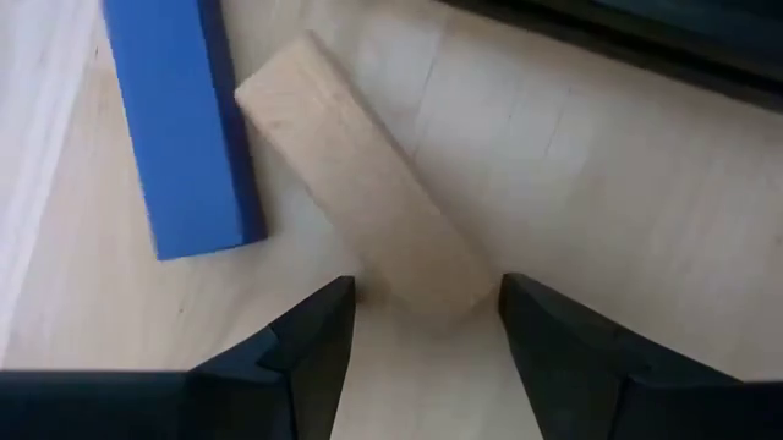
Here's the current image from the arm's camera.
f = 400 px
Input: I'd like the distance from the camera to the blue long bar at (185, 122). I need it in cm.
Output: The blue long bar at (185, 122) lies at roughly 9.9 cm from the camera.
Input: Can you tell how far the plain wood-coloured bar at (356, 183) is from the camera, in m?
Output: The depth of the plain wood-coloured bar at (356, 183) is 0.099 m.
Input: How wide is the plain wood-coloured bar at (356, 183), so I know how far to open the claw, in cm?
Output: The plain wood-coloured bar at (356, 183) measures 2.3 cm across.
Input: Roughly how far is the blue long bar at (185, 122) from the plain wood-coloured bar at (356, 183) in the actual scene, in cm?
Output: The vector from the blue long bar at (185, 122) to the plain wood-coloured bar at (356, 183) has a length of 4.6 cm.
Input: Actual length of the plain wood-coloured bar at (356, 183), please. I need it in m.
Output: The longest visible dimension of the plain wood-coloured bar at (356, 183) is 0.080 m.
